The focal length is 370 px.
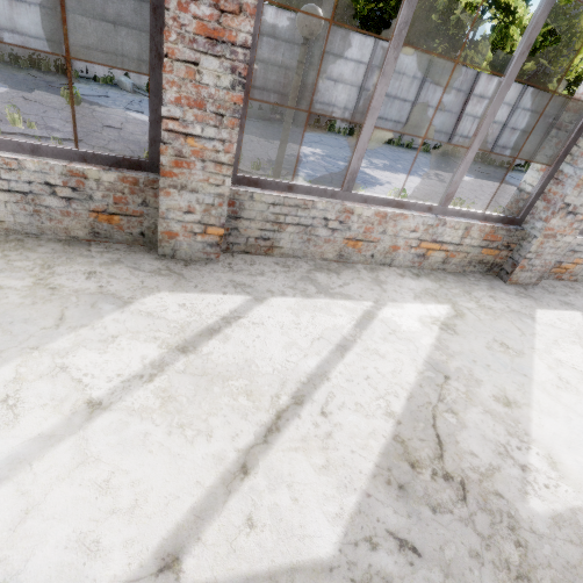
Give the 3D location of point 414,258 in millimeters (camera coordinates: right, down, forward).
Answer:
(1531, -399, 4727)

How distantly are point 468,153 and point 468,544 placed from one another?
3.73 m

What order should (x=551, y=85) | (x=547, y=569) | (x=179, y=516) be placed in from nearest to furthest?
1. (x=179, y=516)
2. (x=547, y=569)
3. (x=551, y=85)

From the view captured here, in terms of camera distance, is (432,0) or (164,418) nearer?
(164,418)

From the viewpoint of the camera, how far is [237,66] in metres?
2.88

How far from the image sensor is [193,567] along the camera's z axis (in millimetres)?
1615

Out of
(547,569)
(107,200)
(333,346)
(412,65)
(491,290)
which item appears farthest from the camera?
(412,65)

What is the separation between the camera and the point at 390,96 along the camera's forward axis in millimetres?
18212

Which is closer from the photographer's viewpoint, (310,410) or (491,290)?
(310,410)

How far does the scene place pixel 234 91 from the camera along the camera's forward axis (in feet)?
9.74

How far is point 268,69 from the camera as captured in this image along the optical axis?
16267 millimetres

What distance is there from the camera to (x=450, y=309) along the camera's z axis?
13.7 ft

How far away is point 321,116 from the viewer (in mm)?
17909

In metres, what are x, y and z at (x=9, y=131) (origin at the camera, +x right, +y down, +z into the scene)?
(-6.23, -3.50, 8.34)

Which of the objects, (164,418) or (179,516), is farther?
(164,418)

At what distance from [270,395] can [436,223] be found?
10.1ft

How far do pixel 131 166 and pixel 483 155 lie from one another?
21967 millimetres

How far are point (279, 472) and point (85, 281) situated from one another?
2.21 metres

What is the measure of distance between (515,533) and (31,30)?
18910mm

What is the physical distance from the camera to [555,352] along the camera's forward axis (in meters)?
3.98

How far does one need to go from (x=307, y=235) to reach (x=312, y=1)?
59.5 feet

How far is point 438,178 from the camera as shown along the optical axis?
1521cm

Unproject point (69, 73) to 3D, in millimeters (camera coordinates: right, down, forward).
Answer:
(-8316, -8071, 14265)
